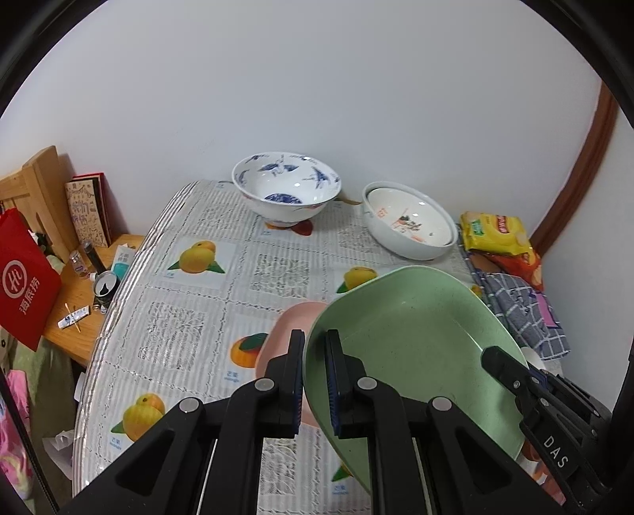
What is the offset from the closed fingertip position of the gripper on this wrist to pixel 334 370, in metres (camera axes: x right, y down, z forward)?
(0.008, 0.002, -0.042)

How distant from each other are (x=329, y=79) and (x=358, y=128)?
113 millimetres

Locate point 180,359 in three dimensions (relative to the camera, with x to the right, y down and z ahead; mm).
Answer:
(-152, 96, 239)

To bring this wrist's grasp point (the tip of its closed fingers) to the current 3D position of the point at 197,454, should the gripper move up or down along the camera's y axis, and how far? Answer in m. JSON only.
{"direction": "down", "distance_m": 0.018}

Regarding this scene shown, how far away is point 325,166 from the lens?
416mm

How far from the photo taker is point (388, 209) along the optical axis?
47.6 centimetres

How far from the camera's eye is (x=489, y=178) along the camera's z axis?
0.437 m

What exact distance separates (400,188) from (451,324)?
0.394 metres

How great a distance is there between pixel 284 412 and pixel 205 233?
357 millimetres

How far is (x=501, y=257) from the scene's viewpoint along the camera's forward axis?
1.467ft

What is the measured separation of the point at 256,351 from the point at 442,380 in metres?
0.200

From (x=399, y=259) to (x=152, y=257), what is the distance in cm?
41.2

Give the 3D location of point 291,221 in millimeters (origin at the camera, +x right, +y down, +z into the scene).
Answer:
(-34, -84, 368)

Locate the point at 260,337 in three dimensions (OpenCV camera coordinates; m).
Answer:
(-0.063, 0.073, 0.278)

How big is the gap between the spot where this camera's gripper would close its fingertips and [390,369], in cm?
5.5

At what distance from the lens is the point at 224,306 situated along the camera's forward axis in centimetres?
29.3

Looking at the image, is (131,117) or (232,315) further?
(131,117)

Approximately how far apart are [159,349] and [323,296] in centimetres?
22.3

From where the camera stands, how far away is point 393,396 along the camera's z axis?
70 millimetres

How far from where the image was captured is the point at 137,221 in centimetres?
54.1

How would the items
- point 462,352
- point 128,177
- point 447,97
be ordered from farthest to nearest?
1. point 128,177
2. point 447,97
3. point 462,352

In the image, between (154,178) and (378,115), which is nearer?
(378,115)

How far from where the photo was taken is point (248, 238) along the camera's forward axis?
0.377 meters

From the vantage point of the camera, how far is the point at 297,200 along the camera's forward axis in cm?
43.8

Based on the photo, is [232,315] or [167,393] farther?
[232,315]

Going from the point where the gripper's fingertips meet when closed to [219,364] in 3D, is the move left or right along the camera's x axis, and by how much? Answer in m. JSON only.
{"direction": "left", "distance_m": 0.105}

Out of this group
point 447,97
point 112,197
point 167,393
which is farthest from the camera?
point 112,197
